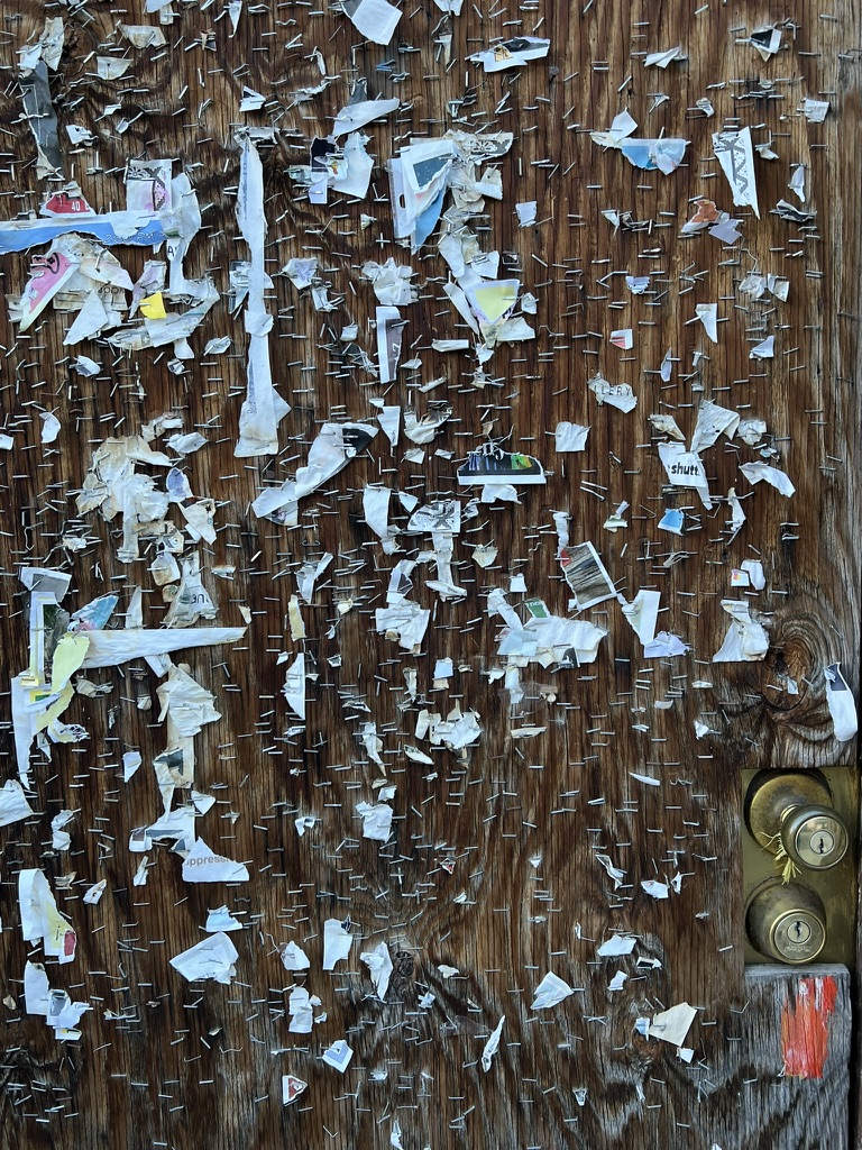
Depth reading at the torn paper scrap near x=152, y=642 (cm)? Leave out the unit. 76.5
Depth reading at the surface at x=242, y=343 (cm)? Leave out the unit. 75.3
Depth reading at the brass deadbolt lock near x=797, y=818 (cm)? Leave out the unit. 77.2
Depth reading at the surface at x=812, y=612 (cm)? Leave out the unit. 78.5
